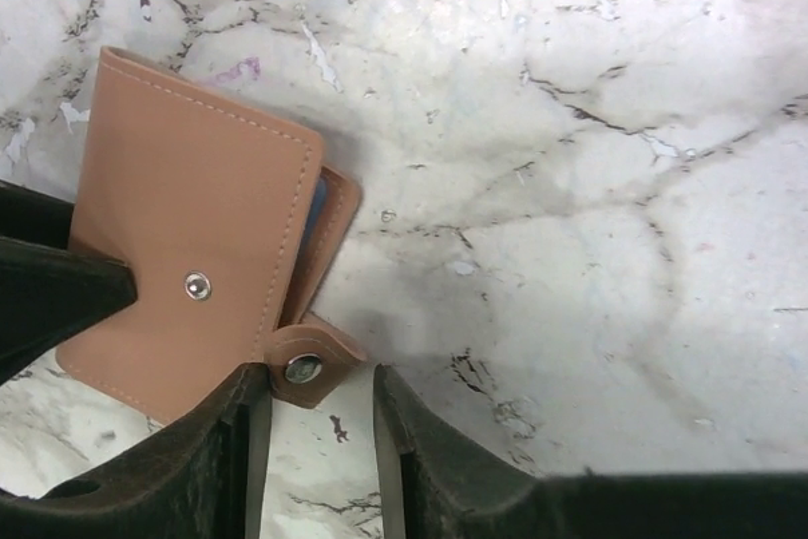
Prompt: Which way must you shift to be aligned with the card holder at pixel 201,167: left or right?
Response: That's left.

